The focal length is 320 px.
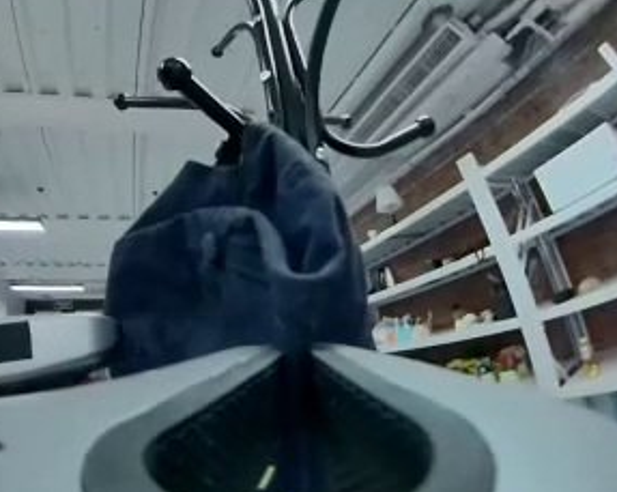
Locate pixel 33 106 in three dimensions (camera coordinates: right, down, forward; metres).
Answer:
(-1.804, -0.836, 1.585)

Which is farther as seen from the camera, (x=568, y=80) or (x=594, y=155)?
(x=568, y=80)

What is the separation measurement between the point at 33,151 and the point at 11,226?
777 mm

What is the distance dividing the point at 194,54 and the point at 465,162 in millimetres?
1782

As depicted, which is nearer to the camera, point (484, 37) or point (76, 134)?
point (484, 37)

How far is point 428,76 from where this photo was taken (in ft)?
6.22

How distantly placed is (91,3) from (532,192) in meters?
2.92

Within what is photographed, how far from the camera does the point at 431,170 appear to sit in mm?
2794

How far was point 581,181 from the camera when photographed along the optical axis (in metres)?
1.28

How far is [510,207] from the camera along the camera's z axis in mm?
2143

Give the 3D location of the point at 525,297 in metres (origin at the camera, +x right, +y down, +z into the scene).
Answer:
(1.128, 0.303, 1.553)

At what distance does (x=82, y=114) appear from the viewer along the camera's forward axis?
175.4 cm

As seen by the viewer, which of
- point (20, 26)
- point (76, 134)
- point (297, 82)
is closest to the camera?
point (297, 82)

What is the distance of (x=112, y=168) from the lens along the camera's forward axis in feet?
8.54

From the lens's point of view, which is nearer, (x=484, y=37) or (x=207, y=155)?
(x=484, y=37)

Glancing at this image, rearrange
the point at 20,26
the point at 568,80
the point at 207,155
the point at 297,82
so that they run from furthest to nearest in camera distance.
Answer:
the point at 207,155
the point at 568,80
the point at 20,26
the point at 297,82

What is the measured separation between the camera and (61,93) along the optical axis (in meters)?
1.66

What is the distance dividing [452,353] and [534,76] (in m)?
2.21

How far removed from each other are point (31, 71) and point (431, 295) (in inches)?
132.58

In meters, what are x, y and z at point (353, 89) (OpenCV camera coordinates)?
(0.342, -1.141, 2.186)

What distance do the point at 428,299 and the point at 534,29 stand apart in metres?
2.17

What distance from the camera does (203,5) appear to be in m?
1.37

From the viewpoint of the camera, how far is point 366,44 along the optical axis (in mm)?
1887
